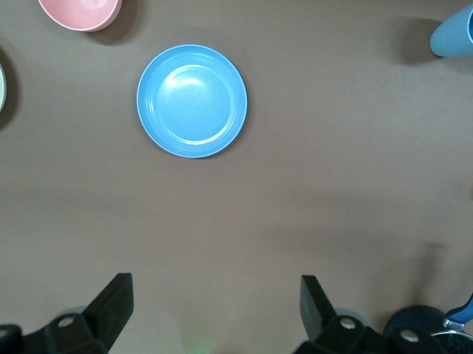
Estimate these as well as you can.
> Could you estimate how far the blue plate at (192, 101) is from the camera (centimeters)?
53.2cm
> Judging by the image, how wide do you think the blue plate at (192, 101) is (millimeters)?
203mm
